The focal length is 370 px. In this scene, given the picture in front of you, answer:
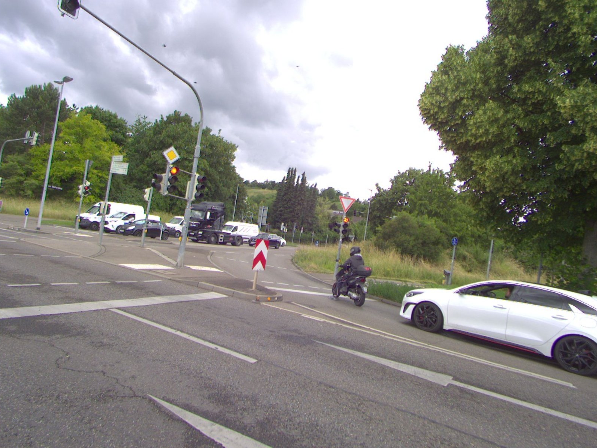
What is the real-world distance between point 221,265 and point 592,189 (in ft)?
41.1

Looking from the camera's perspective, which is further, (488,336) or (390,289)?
(390,289)

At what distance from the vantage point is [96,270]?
9340mm

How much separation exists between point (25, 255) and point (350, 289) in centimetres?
938

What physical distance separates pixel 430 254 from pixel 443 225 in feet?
22.1

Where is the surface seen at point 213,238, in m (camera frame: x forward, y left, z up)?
(33.21, 7.80, -1.25)

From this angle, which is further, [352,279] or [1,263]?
[352,279]

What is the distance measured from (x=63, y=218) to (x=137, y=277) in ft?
110

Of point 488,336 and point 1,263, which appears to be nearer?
point 488,336

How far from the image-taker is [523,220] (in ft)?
40.8

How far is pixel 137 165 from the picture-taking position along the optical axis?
55.2 meters

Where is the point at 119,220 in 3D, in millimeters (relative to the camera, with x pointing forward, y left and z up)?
(29512, 14600, 315)

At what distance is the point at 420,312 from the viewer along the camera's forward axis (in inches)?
333

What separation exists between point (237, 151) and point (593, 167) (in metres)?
58.7

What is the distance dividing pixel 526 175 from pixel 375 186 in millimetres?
35378

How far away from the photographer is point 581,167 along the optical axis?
8540 millimetres

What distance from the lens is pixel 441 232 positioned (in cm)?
3173

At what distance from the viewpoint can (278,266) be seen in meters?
20.9

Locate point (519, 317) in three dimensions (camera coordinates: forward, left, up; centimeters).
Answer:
(714, -419, -171)

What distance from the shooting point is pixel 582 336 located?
21.4 ft

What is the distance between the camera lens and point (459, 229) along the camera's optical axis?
32.6m

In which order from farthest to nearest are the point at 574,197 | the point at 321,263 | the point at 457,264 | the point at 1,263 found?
the point at 457,264
the point at 321,263
the point at 574,197
the point at 1,263

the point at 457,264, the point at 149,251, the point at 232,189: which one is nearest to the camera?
the point at 149,251
